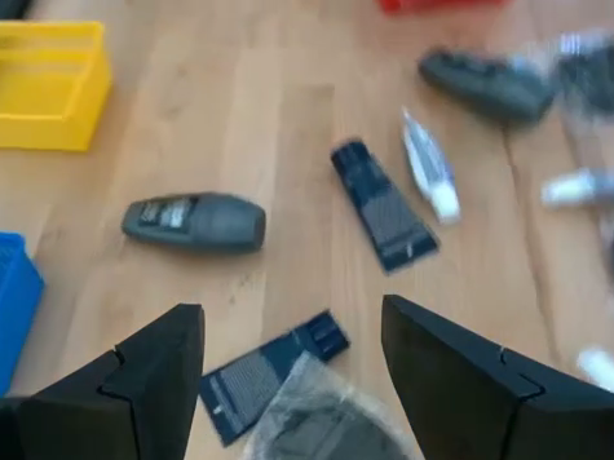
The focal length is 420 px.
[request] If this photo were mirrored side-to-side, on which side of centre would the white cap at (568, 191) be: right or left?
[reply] left
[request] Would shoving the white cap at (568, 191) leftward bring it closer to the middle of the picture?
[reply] yes
